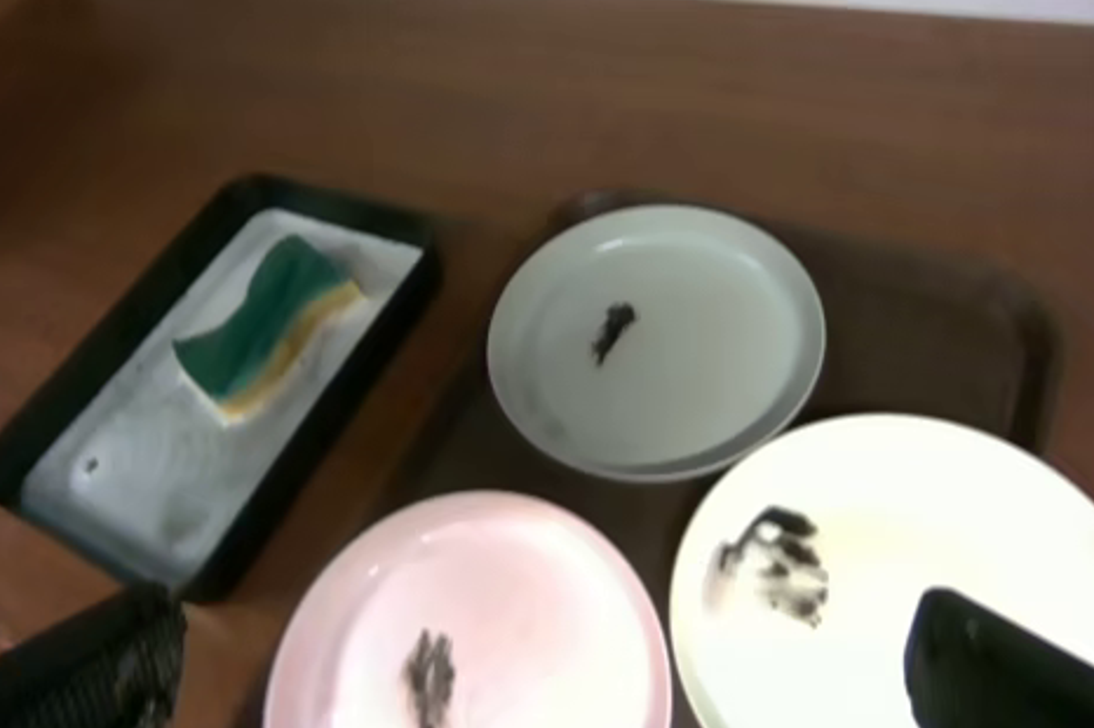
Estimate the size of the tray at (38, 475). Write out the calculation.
Physical span ≈ 28.0 cm
Edge pixels: (85, 554), (329, 192)
Span in the image = √((329 − 85)² + (554 − 192)²) = 437 px
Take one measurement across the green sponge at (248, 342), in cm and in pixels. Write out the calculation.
Physical span ≈ 11.1 cm
Edge pixels: (202, 388), (332, 262)
Span in the image = √((332 − 202)² + (388 − 262)²) = 181 px
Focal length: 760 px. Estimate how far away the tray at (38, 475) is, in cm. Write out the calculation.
Distance = focal length × physical span ÷ span in the image = 760 × 28.0 ÷ 437 = 48.7 cm
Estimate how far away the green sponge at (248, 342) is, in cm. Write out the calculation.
Distance = focal length × physical span ÷ span in the image = 760 × 11.1 ÷ 181 = 46.6 cm
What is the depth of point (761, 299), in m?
0.449
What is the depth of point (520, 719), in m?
0.343
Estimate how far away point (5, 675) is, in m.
0.068
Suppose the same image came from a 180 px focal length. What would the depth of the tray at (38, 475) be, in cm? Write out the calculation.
Distance = focal length × physical span ÷ span in the image = 180 × 28.0 ÷ 437 = 11.5 cm
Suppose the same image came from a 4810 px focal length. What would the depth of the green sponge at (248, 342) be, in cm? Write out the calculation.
Distance = focal length × physical span ÷ span in the image = 4810 × 11.1 ÷ 181 = 295.0 cm
